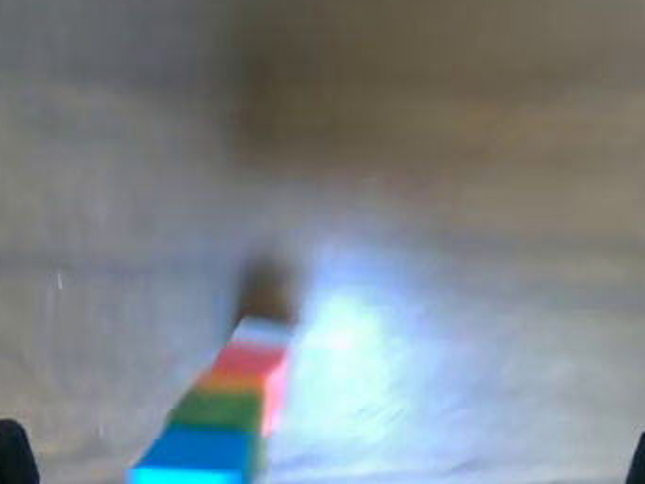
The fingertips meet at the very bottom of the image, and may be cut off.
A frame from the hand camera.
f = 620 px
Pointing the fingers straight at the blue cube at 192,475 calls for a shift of 3.8 cm to the left and 5.1 cm down.
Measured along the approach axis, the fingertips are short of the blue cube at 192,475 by 4.4 cm.
